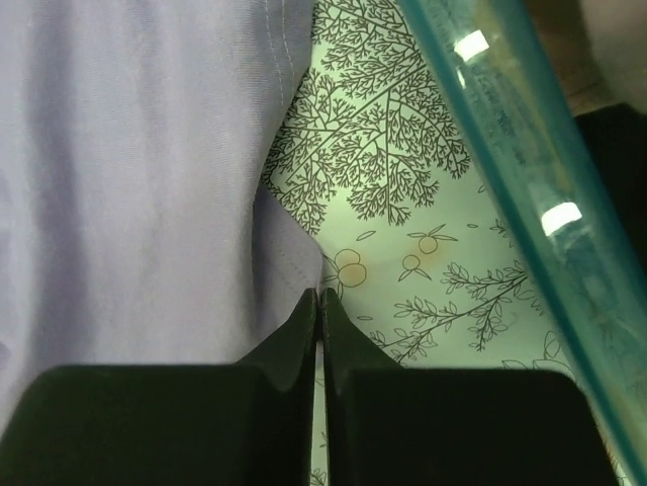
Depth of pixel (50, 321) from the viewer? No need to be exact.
roughly 0.17 metres
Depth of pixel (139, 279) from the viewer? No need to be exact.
roughly 0.16 metres
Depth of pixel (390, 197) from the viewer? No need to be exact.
roughly 0.14 metres
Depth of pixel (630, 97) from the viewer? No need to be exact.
roughly 0.06 metres
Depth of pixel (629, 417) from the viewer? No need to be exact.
roughly 0.06 metres
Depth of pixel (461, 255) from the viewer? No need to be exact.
roughly 0.14 metres
